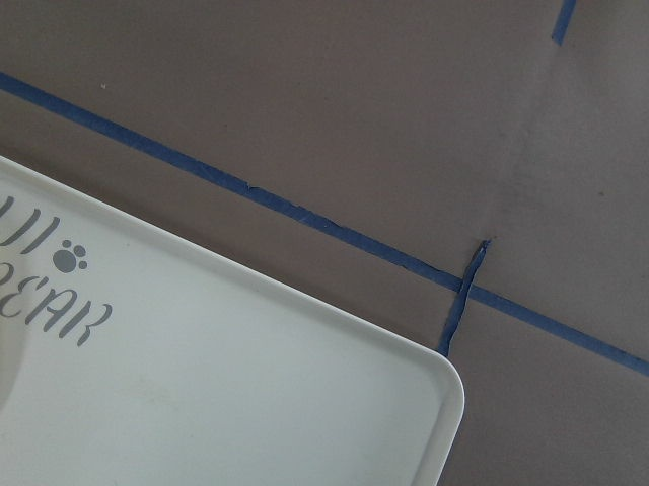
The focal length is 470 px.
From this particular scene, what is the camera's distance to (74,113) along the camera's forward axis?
29.4 centimetres

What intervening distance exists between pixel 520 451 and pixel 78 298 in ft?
1.026

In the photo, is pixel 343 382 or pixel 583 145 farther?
pixel 583 145

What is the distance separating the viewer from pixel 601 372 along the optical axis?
13.78 inches

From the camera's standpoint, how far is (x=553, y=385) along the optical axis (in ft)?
1.121

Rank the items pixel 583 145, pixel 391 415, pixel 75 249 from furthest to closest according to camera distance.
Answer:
pixel 583 145 → pixel 391 415 → pixel 75 249

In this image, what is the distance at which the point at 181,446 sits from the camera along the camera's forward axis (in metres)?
0.289

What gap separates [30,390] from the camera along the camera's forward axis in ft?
0.903

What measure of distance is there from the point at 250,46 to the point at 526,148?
0.213 meters

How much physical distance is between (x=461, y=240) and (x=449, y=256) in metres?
0.015

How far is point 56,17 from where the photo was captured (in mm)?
297

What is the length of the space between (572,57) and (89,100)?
352mm

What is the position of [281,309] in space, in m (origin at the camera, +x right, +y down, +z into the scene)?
(-0.028, 0.041, 0.307)

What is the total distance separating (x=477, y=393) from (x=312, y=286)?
0.455ft

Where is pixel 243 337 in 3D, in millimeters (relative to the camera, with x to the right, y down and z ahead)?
(-52, 59, 301)

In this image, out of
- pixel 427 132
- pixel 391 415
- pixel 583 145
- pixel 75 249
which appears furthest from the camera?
pixel 583 145

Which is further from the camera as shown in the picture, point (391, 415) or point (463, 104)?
point (463, 104)

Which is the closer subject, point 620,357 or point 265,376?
point 265,376

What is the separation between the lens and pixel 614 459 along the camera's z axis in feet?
1.137

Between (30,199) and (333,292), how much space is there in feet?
0.639

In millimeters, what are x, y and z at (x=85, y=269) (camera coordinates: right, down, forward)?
(-146, 15, 287)

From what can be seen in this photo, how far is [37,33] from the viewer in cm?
29.4

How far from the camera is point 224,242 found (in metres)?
0.305
